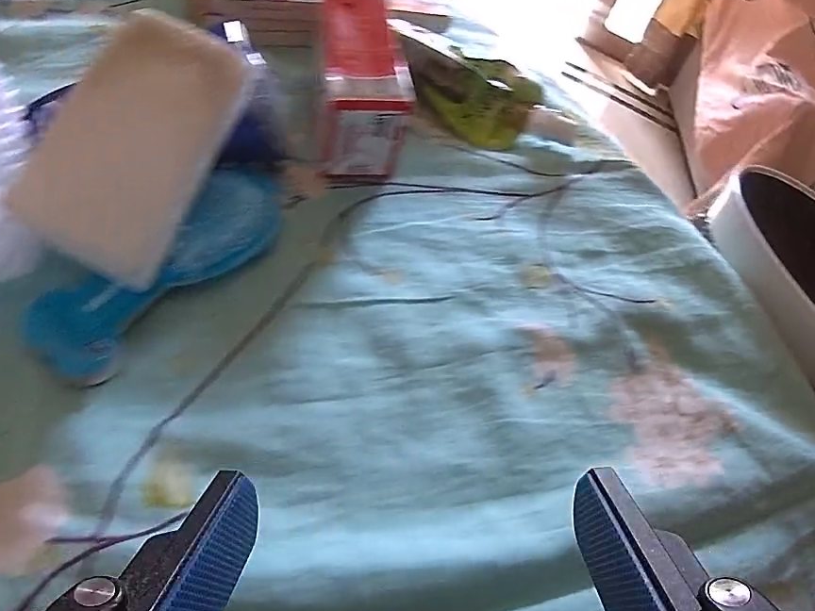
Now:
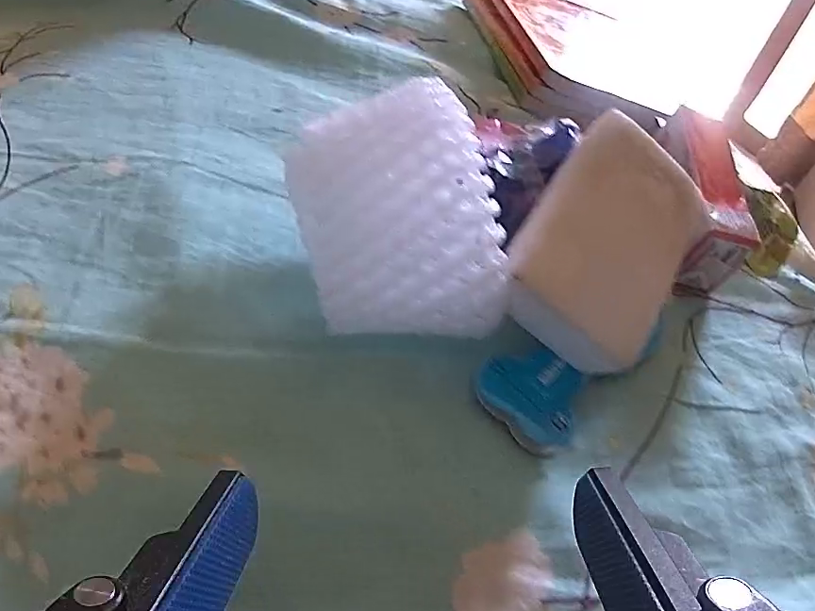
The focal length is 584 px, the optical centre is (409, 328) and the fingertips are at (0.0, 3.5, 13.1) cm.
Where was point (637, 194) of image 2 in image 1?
[150, 86]
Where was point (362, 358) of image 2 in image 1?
out of view
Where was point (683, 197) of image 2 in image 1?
[220, 74]
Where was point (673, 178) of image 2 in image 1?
[204, 57]
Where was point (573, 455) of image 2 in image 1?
[126, 382]
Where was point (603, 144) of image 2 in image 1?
[115, 47]
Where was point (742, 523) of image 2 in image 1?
[383, 441]
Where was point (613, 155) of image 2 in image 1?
[125, 54]
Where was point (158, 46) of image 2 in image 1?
out of view
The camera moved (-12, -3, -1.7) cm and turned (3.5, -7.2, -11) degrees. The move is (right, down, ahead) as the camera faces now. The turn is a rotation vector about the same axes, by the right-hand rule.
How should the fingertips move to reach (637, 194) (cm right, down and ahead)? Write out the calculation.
In image 1: (150, 86)
Lens distortion: too large to triangulate
Estimated depth: about 18.0 cm
Right of the camera: about 7.6 cm
Down from the camera: about -4.4 cm
From the fingertips = (right, down, depth) - fingertips = (7.6, -4.4, 18.0) - (0.0, 3.5, 13.1) = (7.6, -7.9, 4.9) cm
Is that point where the fingertips would close? no
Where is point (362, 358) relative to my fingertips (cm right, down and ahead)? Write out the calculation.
In image 1: out of view, so can't triangulate
Estimated depth: about 18.1 cm
Right of the camera = (x - centre x) * depth / focal length = (362 - 409) * 18.1 / 584 = -1.5 cm
Down from the camera = (y - centre y) * depth / focal length = (358 - 328) * 18.1 / 584 = 0.9 cm
From the fingertips = (right, down, depth) - fingertips = (-1.5, 0.9, 18.1) - (0.0, 3.5, 13.1) = (-1.5, -2.6, 5.0) cm
Is that point where the fingertips would close? no
